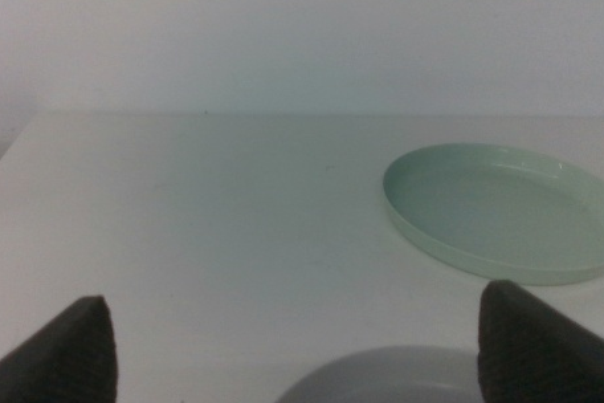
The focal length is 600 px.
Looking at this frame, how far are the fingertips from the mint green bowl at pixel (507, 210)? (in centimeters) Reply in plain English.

The distance from the fingertips to the mint green bowl at pixel (507, 210) is 39.9 cm.

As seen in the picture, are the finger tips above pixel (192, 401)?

Yes.

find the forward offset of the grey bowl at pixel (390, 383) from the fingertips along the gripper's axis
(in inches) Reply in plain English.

The fingertips would draw level with the grey bowl at pixel (390, 383) after a forward move of 5.8 in.

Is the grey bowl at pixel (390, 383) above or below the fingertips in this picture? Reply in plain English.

The grey bowl at pixel (390, 383) appears below the fingertips in the picture.

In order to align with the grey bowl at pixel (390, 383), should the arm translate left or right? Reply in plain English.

Horizontally, the grey bowl at pixel (390, 383) is offset from the gripper to the right.

